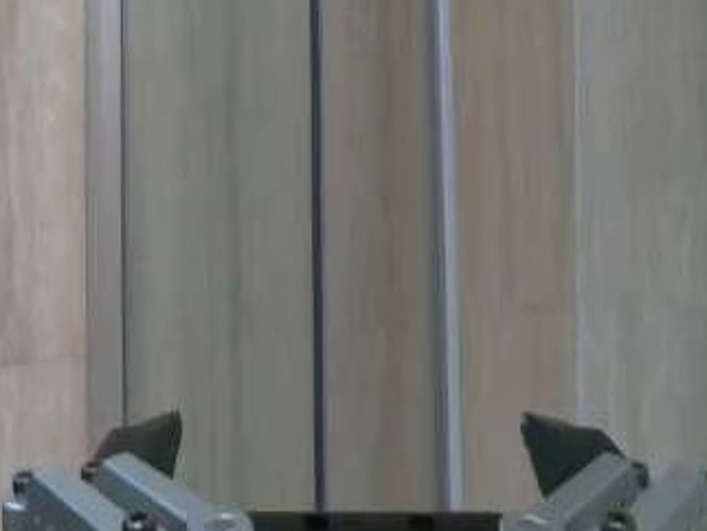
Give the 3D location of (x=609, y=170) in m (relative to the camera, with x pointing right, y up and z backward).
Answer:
(0.421, 0.120, -1.196)

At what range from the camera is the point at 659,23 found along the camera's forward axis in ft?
3.692

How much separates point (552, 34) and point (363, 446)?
2.041 ft

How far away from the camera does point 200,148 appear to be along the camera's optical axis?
32.11 inches

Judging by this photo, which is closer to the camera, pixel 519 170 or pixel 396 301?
pixel 396 301

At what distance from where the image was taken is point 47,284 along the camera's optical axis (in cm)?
72.7

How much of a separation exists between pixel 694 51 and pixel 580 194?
0.248 meters

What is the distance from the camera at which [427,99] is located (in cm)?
44.0

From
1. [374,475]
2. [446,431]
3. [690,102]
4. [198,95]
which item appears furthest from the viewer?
[690,102]

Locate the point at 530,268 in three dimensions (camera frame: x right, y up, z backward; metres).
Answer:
(0.289, -0.002, -1.193)

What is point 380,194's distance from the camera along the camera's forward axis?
0.999 meters

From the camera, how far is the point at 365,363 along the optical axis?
984 mm

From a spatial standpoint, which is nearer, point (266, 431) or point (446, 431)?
point (446, 431)

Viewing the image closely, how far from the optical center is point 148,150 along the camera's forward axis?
757 mm

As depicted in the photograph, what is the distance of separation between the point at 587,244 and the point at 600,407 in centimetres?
20.2

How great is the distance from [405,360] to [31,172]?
20.98 inches

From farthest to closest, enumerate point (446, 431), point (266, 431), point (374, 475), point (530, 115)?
1. point (530, 115)
2. point (374, 475)
3. point (266, 431)
4. point (446, 431)

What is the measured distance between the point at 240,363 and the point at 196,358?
63mm

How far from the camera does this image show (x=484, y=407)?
111.3 centimetres

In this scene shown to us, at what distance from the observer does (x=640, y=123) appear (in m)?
1.151

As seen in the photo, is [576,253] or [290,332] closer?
[290,332]

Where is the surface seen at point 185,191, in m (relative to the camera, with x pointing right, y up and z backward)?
(-0.190, 0.063, -0.800)

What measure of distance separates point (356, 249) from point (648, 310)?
499mm
